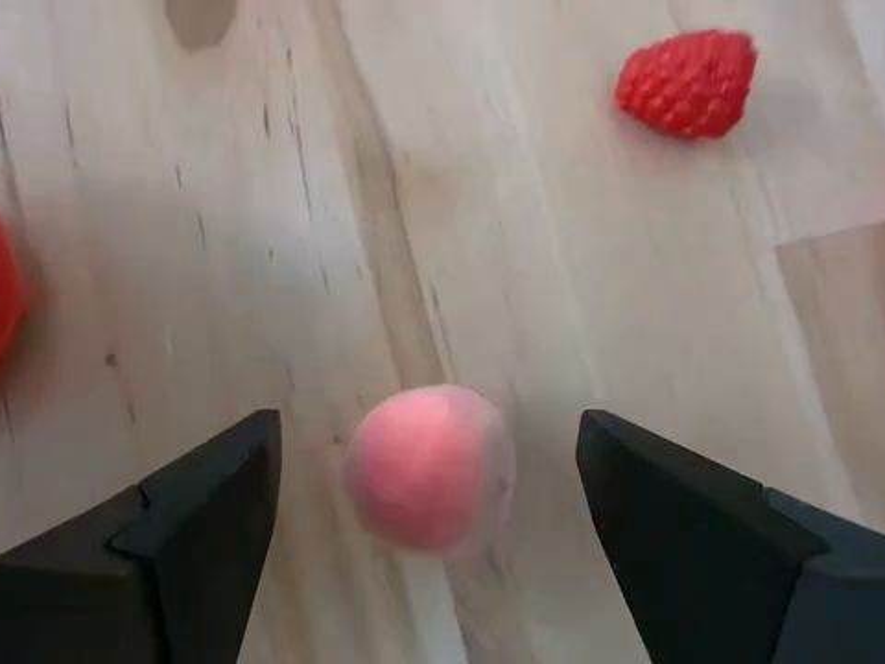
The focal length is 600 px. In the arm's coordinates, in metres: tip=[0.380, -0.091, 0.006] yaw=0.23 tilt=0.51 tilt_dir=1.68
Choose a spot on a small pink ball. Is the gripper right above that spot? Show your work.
Small pink ball: pixel (430, 467)
Going straight down, the gripper lands at: (442, 441)
Offset right in the picture: about -0.003 m
Offset up in the picture: about -0.004 m
Picture right, in the arm's axes = (cos(yaw), sin(yaw)) = (cos(0.23), sin(0.23)) = (0.974, 0.228)
Picture up, in the arm's axes = (-sin(yaw), cos(yaw)) = (-0.228, 0.974)
Move = offset right * picture right + offset up * picture up = -0.003 * (0.974, 0.228) + (-0.004) * (-0.228, 0.974) = (-0.002, -0.005) m
New position = tip + move = (0.380, -0.091) + (-0.002, -0.005) = (0.378, -0.096) m
Distance to move = sqrt((-0.002)^2 + (-0.005)^2) = 0.005 m
Lined up (within 0.02 m)? 0.005 < 0.02, so yes
